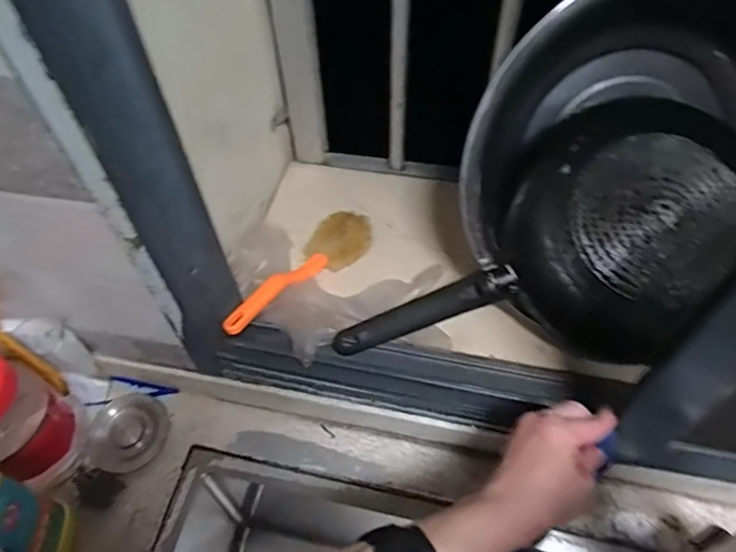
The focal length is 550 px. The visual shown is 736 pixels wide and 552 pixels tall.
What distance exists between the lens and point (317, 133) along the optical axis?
29.50 inches

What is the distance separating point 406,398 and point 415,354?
4.7cm

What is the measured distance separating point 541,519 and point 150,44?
438 millimetres

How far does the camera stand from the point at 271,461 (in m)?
0.57

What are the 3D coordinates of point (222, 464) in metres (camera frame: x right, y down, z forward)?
(-0.153, 0.197, 0.567)

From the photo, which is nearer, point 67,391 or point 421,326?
point 421,326

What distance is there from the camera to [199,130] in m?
0.50

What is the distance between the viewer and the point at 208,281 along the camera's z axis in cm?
50.4

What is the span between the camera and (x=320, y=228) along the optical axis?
67.0cm

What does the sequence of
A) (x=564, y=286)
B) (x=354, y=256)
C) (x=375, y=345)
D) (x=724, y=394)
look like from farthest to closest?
(x=354, y=256), (x=375, y=345), (x=564, y=286), (x=724, y=394)

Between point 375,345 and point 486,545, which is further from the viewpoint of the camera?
point 375,345

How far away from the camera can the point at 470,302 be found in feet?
1.77

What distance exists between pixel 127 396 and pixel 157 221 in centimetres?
26.4

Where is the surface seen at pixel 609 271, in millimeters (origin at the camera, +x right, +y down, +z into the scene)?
(215, -4, 504)

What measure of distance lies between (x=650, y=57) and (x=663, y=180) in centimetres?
14.7

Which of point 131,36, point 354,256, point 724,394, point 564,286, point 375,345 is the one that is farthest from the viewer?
point 354,256

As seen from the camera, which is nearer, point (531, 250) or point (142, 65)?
point (142, 65)

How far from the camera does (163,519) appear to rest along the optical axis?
1.755 ft

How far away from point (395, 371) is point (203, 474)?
0.744 ft

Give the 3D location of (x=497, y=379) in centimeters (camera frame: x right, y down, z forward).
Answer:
(12.8, 10.3, 55.5)

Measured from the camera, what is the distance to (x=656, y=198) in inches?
20.11

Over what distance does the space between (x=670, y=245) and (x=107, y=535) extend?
59.4 cm

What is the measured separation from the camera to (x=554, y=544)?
527 millimetres
